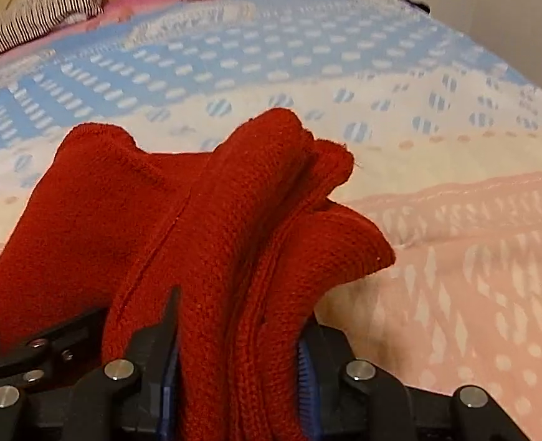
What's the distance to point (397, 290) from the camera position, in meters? 0.223
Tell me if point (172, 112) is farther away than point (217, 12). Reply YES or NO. NO
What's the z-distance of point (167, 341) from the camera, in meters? 0.086
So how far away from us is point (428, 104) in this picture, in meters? 0.384
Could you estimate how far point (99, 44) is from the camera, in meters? 0.806
